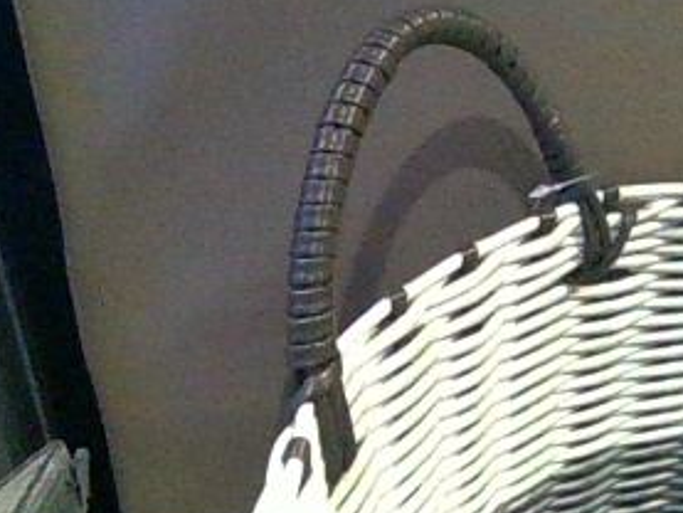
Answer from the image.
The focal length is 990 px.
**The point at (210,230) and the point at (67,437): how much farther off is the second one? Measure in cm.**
6.8cm

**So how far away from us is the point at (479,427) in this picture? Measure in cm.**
33.9cm

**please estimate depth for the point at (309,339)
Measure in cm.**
24.3cm

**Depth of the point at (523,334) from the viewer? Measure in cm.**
33.7cm

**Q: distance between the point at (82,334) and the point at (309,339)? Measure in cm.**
19.7cm

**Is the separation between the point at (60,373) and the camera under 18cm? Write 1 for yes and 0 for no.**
0

